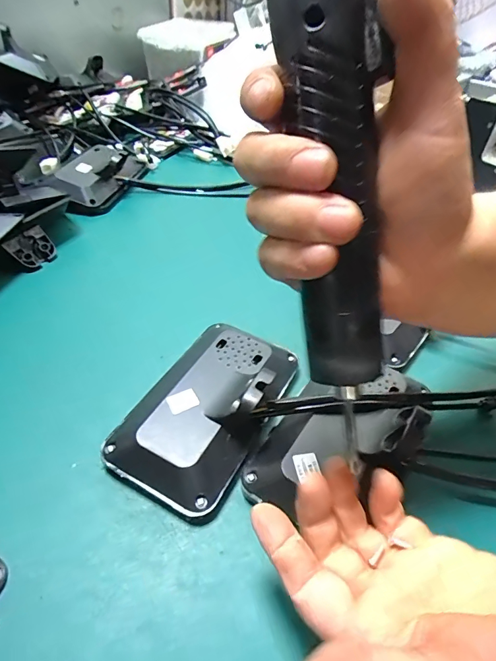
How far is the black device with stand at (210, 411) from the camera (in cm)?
29.5
